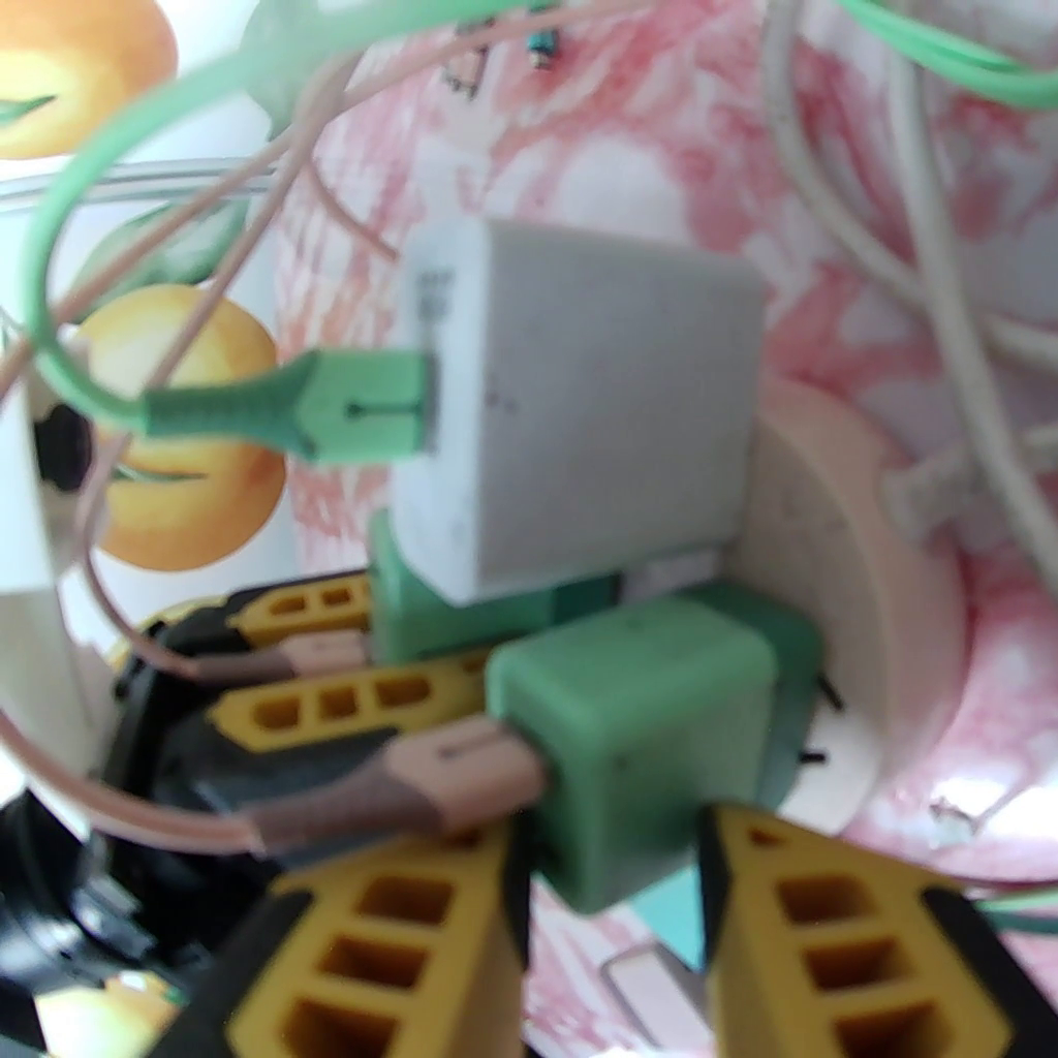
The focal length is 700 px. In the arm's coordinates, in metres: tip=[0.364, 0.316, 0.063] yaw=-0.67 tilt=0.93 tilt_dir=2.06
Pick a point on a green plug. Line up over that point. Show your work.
Green plug: pixel (337, 405)
Spot straight below the gripper: (635, 845)
Gap right in the image ≈ -0.028 m
Gap up in the image ≈ 0.062 m
Image right, in the arm's axes = (cos(yaw), sin(yaw)) = (cos(-0.67), sin(-0.67)) = (0.784, -0.621)
Image up, in the arm's axes = (-sin(yaw), cos(yaw)) = (0.621, 0.784)
Move = gap right × image right + gap up × image up = -0.028 × (0.784, -0.621) + 0.062 × (0.621, 0.784) = (0.017, 0.066) m
Target = tip + move = (0.364, 0.316) + (0.017, 0.066) = (0.381, 0.382) m
Length of the move = √(0.017² + 0.066²) = 0.068 m
Lined up before the move (within 0.02 m)? 0.068 ≥ 0.02, so no
